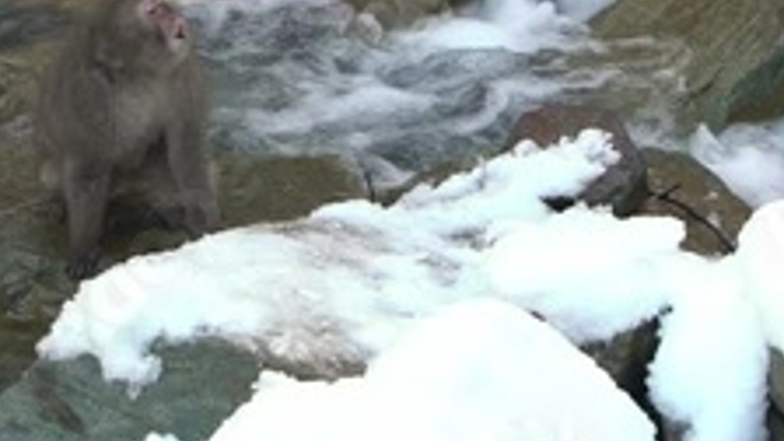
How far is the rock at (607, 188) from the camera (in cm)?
490.6
